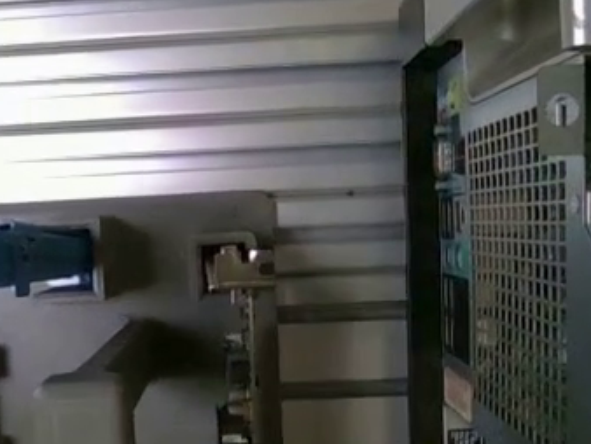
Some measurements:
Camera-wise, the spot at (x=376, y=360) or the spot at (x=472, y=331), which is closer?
the spot at (x=472, y=331)
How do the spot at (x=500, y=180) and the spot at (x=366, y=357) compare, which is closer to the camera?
the spot at (x=500, y=180)
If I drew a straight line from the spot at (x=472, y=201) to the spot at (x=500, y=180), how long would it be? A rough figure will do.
1 inch
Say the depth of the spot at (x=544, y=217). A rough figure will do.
9 inches
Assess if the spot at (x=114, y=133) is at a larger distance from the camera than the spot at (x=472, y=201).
yes
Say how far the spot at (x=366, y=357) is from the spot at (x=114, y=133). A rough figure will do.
7 inches
